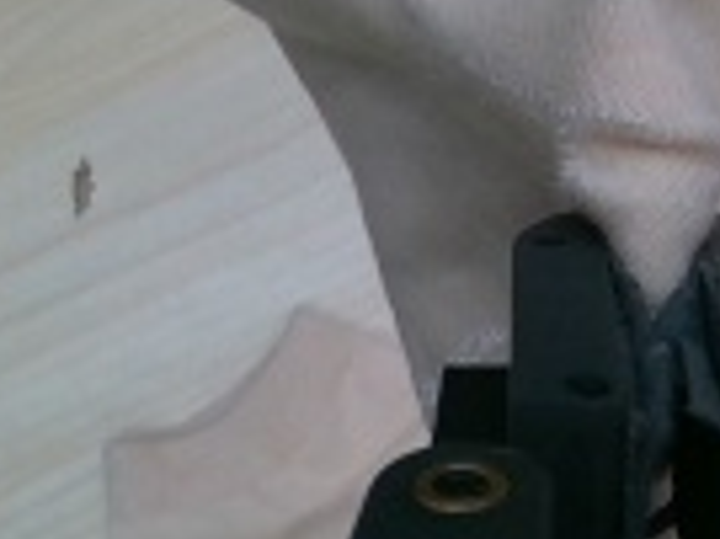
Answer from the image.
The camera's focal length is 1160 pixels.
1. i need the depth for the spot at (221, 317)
approximately 30.2 centimetres
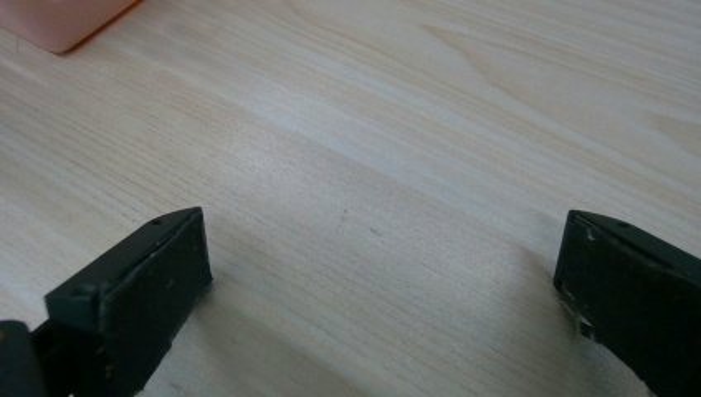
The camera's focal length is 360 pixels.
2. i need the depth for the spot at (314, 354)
approximately 11.0 centimetres
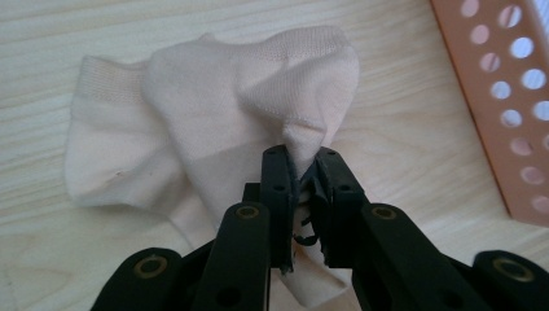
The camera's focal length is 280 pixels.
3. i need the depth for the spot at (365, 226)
approximately 6.9 centimetres
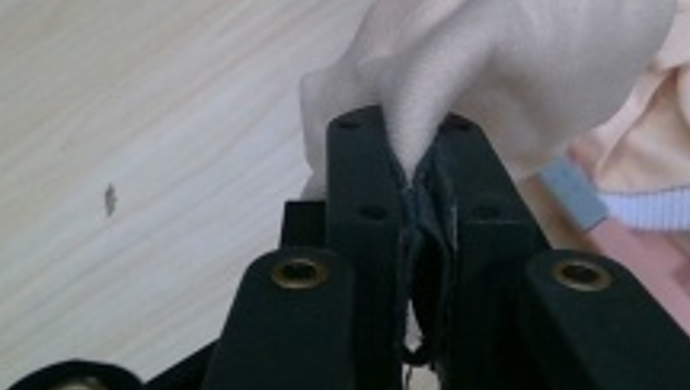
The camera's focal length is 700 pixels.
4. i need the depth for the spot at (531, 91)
approximately 13.6 centimetres
